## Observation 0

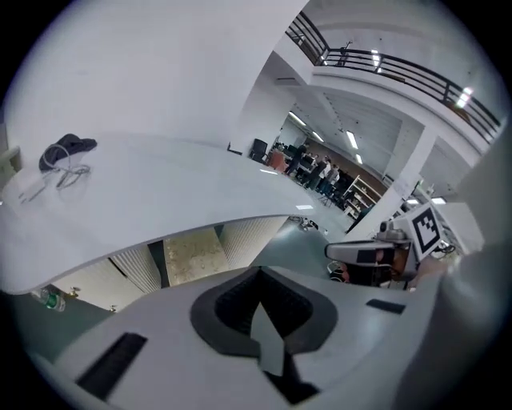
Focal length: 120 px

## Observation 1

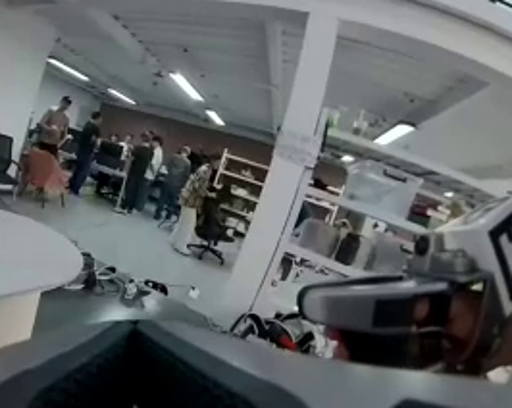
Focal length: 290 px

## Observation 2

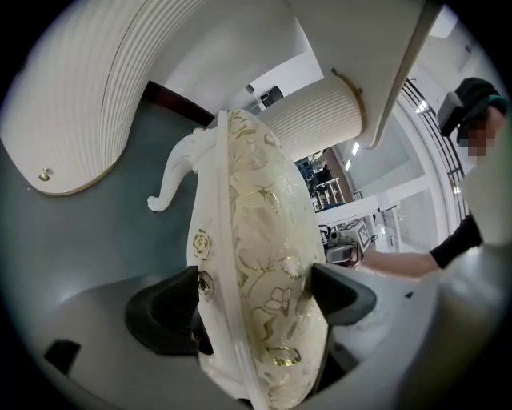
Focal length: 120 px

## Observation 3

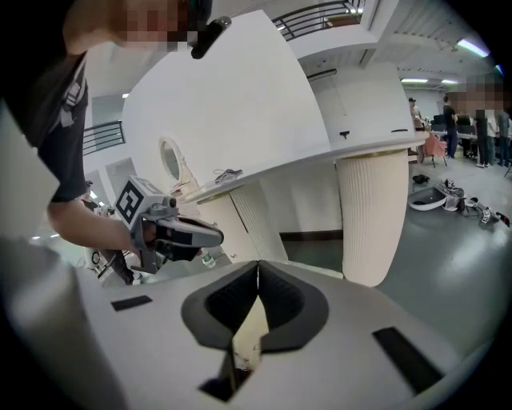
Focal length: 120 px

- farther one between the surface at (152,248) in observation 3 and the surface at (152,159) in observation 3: surface at (152,159) in observation 3
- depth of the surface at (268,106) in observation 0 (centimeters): 302.0
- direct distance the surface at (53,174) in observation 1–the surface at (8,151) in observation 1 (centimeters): 76.6
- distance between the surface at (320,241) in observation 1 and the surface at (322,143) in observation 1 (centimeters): 68.5
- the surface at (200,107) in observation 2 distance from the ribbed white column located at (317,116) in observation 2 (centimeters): 61.5
